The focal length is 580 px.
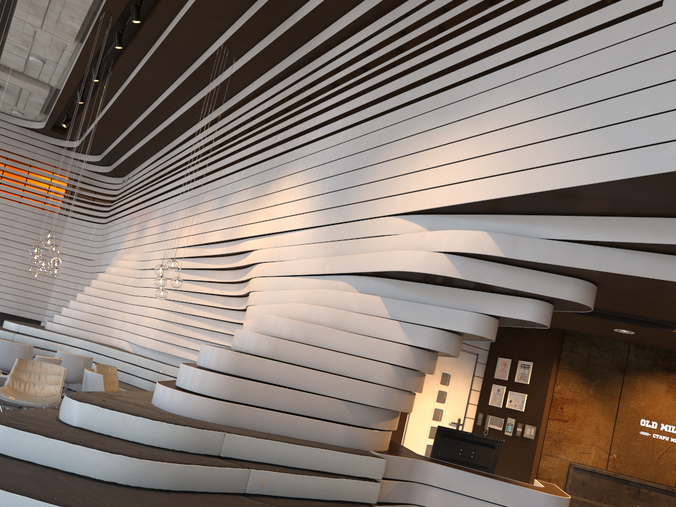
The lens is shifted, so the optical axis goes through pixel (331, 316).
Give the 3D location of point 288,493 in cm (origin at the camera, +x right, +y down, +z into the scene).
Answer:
(-29, 120, 395)

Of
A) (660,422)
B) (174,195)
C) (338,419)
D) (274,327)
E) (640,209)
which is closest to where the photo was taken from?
(640,209)

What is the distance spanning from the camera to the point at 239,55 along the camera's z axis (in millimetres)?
8477

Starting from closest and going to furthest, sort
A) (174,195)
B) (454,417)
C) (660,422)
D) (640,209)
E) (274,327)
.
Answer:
(640,209), (274,327), (660,422), (454,417), (174,195)

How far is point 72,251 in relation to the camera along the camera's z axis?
16.4 m

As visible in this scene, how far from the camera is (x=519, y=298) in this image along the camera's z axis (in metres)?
4.44

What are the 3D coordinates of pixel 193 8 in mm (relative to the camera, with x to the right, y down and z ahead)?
(-1867, -4165, 7866)

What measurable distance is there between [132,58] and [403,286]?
7.95m

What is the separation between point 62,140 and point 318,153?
1261 centimetres

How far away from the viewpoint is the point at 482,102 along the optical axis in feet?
14.4

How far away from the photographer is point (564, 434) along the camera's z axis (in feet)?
21.8

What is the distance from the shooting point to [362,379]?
4.64 m

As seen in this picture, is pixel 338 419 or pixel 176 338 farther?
pixel 176 338

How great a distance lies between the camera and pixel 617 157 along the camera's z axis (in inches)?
131

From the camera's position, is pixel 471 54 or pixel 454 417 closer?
pixel 471 54

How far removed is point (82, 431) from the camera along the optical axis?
12.1 ft

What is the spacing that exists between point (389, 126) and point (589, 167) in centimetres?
237

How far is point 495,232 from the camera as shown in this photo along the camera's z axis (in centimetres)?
433

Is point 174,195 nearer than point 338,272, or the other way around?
point 338,272

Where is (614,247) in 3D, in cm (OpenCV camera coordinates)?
(191, -47, 394)

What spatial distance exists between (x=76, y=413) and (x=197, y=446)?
31.4 inches

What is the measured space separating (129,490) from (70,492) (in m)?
0.36

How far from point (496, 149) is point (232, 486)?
2939mm
